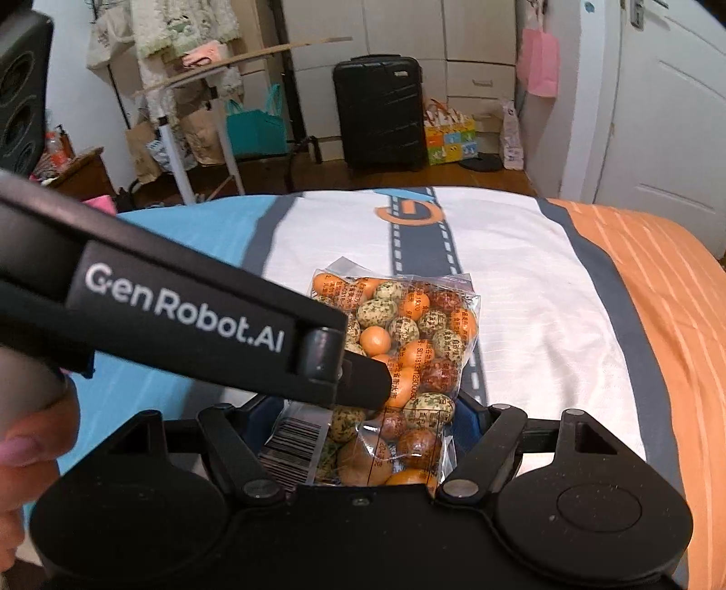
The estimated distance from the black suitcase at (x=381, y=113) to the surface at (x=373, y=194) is 102.4 cm.
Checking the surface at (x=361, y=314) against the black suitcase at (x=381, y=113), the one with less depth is the surface at (x=361, y=314).
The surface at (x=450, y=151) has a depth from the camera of 140.5 cm.
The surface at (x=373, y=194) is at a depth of 42.6 cm.
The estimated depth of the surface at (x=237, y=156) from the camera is 124.1 cm.
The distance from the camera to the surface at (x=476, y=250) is 30.3 cm.
